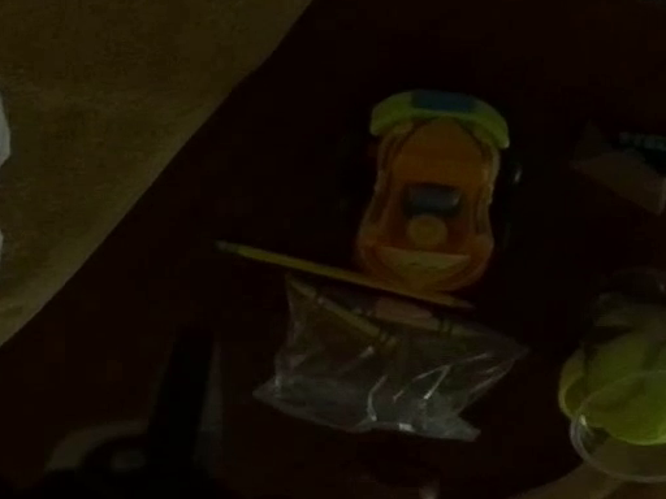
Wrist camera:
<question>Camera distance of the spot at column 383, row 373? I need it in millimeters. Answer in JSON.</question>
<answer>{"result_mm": 623}</answer>
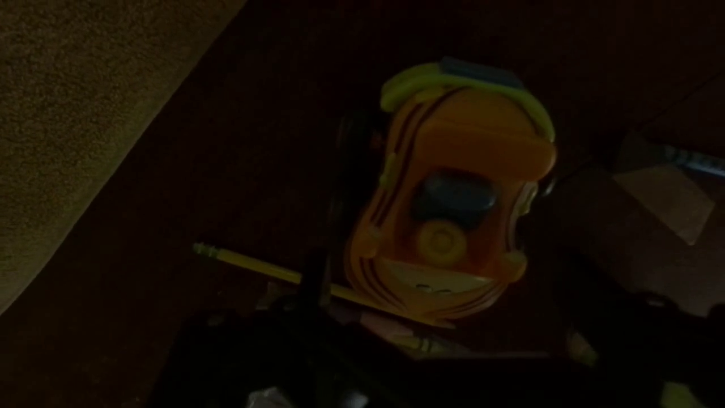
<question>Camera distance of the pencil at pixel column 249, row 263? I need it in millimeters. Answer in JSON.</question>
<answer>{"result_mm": 249}</answer>
